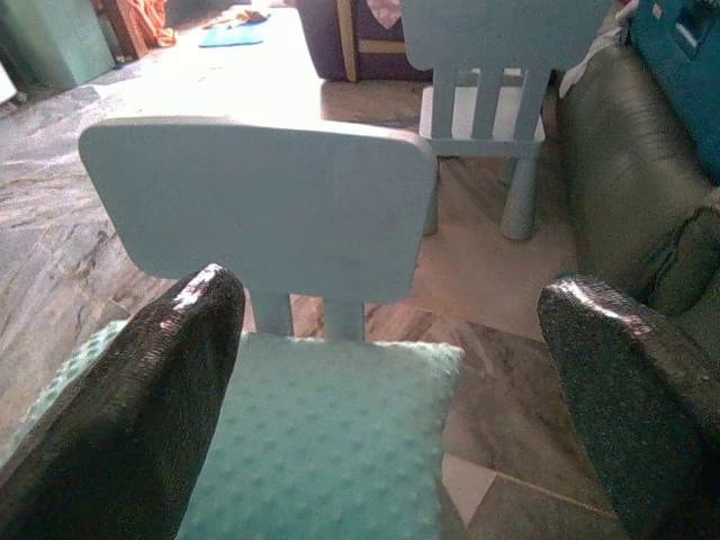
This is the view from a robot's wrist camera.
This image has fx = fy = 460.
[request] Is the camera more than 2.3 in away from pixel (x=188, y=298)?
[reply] yes
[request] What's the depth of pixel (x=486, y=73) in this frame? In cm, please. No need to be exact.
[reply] 93 cm
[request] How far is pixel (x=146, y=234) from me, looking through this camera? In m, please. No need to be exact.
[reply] 0.52 m
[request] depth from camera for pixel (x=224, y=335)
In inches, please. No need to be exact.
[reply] 4 in
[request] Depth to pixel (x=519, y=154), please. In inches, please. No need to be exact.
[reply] 42 in
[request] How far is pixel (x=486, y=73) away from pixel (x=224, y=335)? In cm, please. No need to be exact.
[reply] 98 cm
